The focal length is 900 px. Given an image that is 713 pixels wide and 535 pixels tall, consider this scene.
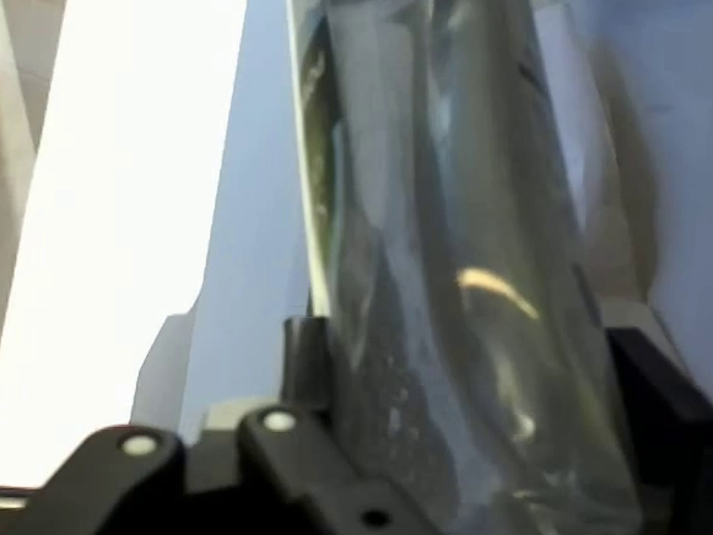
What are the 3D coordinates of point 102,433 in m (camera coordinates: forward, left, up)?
(0.117, 0.034, -0.022)

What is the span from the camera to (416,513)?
3.86 inches

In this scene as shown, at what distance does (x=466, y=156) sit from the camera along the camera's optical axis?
0.167m

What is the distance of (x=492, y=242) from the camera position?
16.1 cm

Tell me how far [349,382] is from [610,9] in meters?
0.443

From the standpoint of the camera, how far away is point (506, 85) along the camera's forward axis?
0.568 feet

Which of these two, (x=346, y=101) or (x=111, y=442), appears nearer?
(x=111, y=442)

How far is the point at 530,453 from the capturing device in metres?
0.148

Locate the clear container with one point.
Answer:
(438, 205)

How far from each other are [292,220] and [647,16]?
23.0 cm

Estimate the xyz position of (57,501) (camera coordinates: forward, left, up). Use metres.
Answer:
(0.103, 0.035, -0.027)

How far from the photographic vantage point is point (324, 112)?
18.0 cm

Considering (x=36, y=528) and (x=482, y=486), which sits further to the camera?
(x=482, y=486)

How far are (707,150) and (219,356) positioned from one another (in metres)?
0.293

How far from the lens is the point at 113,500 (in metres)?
0.103

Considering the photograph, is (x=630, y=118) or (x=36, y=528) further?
(x=630, y=118)

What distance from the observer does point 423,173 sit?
167 mm

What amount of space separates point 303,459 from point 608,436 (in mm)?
60
